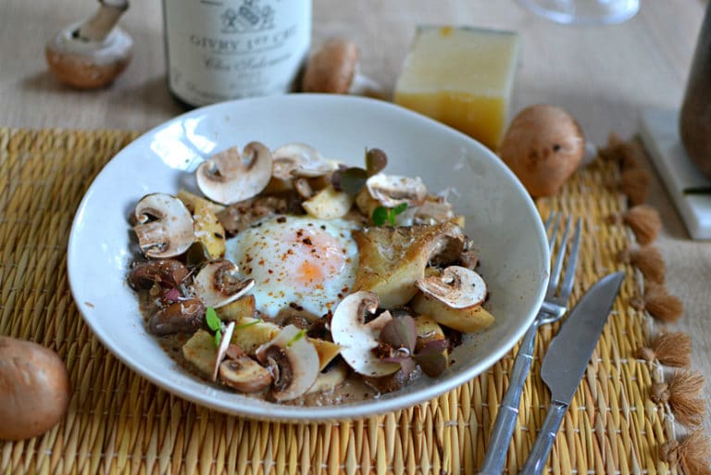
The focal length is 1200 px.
The camera depth at the mushroom cap near (x=542, y=148) is 64.1 cm.
The camera depth at the fried egg near (x=296, y=262) is 55.6 cm.
The camera depth at the parmesan cheese block is 68.4 cm.
